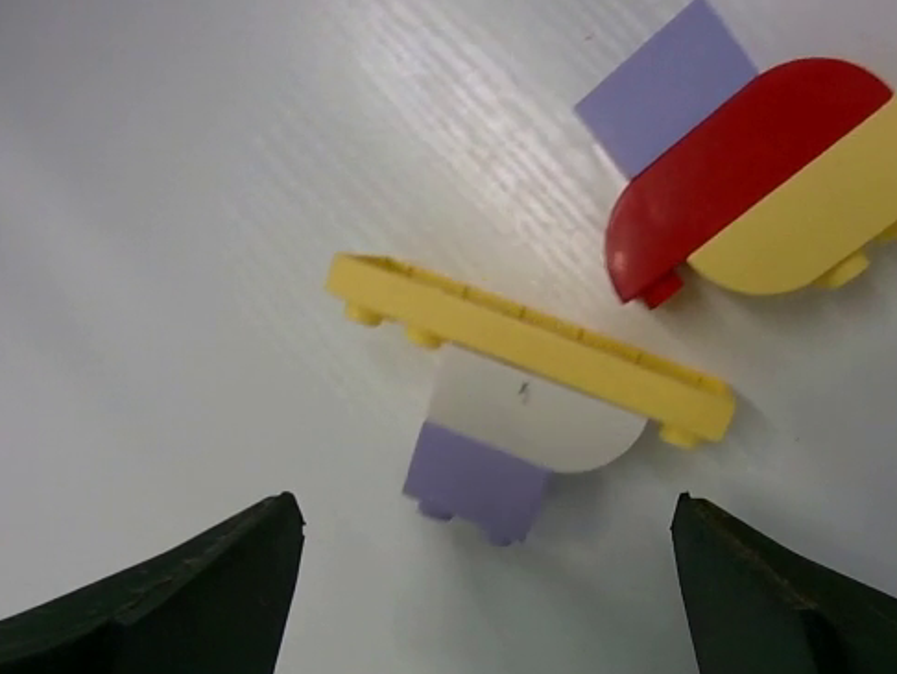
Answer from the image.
can u tell if the long yellow bar @ [440, 309] is left or right of gripper -> To line up with the long yellow bar @ [440, 309], the gripper must shift left.
can u tell if the lilac block @ [685, 72] is left or right of gripper -> To line up with the lilac block @ [685, 72], the gripper must shift right.
how far till the fingertips are even with the lilac block @ [685, 72] -> The forward offset of the lilac block @ [685, 72] from the gripper's fingertips along the approach axis is 6.3 cm.
the depth at the long yellow bar @ [440, 309]? -> The photo places the long yellow bar @ [440, 309] at a depth of 16.4 cm.
